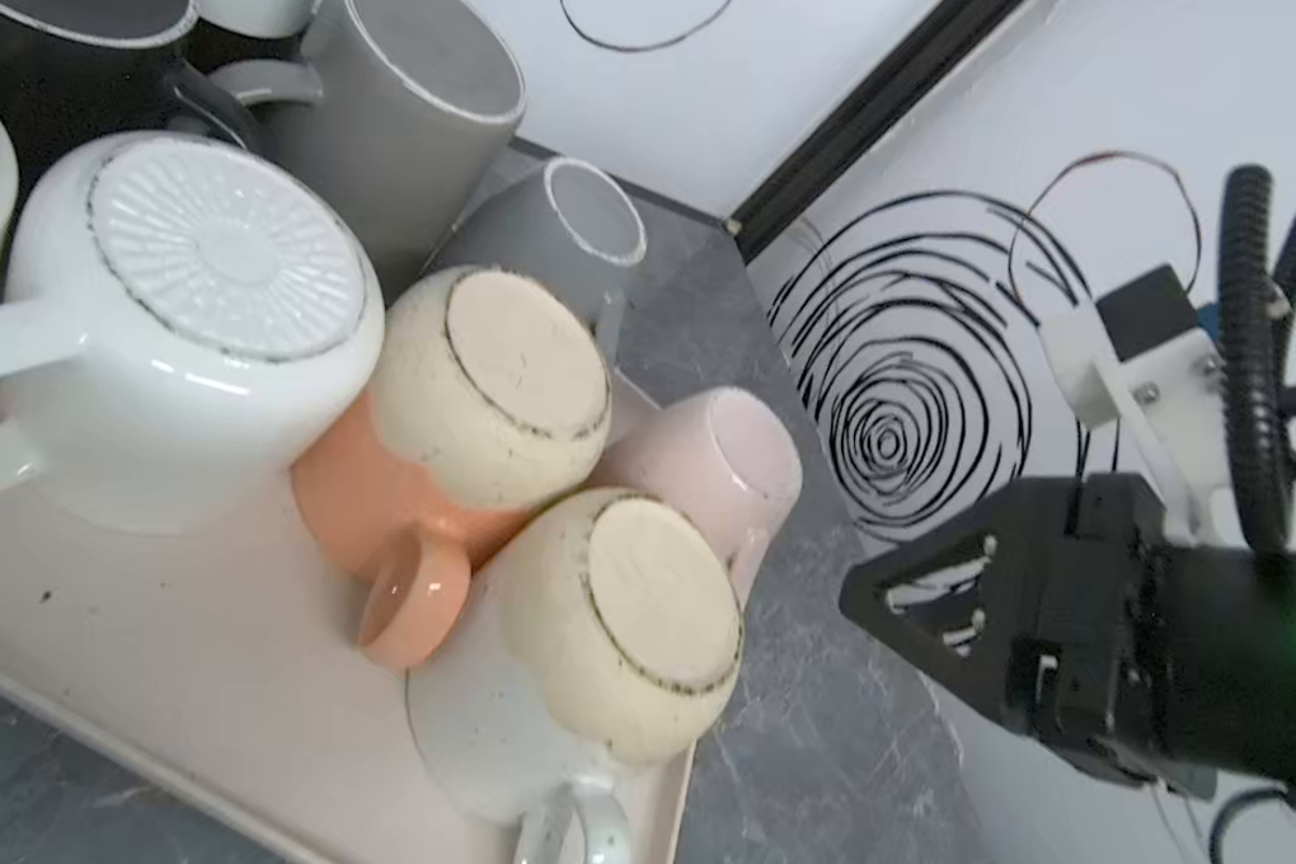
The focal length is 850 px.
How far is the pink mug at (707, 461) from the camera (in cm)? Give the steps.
Real size ≈ 6.6 cm
Edges: (652, 414), (781, 526)
Size in pixels = √((781 − 652)² + (526 − 414)²) = 171 px
Distance from the camera = focal length × real size / size in pixels = 850 × 6.6 / 171 = 32.8 cm
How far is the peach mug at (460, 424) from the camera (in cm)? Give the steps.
Real size ≈ 11.8 cm
Edges: (337, 564), (564, 306)
Size in pixels = √((564 − 337)² + (564 − 306)²) = 344 px
Distance from the camera = focal length × real size / size in pixels = 850 × 11.8 / 344 = 29.2 cm
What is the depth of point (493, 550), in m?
0.304
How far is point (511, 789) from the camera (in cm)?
28.1
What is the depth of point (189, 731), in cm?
25.3
